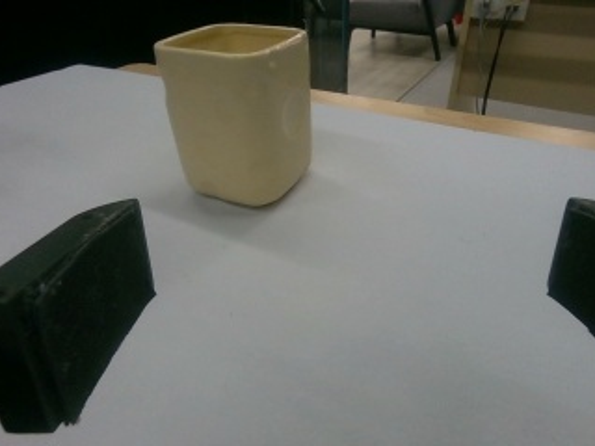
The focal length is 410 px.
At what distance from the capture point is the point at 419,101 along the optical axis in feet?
7.95

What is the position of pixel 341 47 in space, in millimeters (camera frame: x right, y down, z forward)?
(229, -910, 2076)

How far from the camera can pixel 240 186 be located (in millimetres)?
291

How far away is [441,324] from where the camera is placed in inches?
8.24

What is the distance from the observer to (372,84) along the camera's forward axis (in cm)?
272.7

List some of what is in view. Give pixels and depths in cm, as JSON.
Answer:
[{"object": "cup", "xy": [240, 112], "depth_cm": 25.5}]

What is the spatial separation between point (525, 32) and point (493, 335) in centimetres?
146.3

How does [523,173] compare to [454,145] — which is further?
[454,145]

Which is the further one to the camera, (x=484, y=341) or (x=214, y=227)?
(x=214, y=227)

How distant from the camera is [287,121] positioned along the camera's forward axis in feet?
0.93

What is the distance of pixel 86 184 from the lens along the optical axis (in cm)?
34.8

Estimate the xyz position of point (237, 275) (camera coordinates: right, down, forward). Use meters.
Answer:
(-0.036, 0.032, 0.250)

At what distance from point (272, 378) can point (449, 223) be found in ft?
0.54

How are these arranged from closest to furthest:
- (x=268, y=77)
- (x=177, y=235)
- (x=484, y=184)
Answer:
(x=268, y=77), (x=177, y=235), (x=484, y=184)

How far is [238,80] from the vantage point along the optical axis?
9.56 inches

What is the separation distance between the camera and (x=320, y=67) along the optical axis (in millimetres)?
1891

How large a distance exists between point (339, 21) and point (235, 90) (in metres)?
1.95

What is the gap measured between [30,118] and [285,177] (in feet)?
1.15
